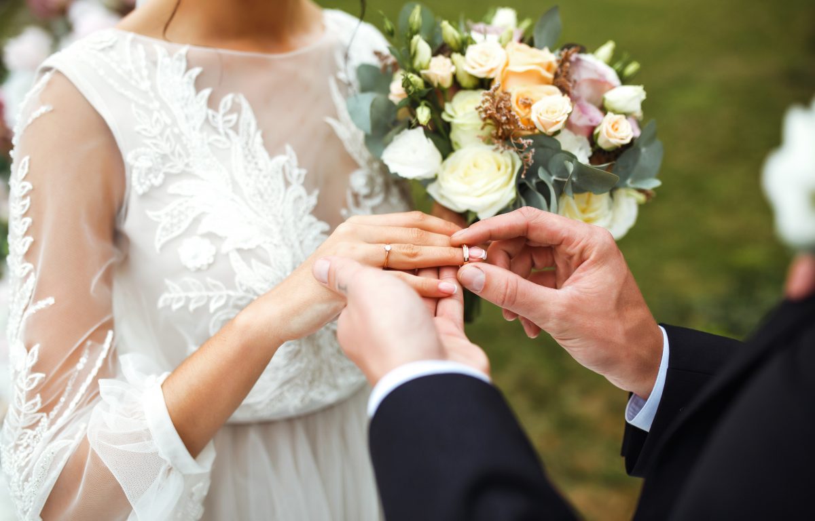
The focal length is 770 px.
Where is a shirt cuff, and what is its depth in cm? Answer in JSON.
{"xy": [413, 374], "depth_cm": 65.6}
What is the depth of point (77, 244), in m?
0.843
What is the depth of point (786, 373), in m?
0.569
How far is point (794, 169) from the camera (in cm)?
52.1
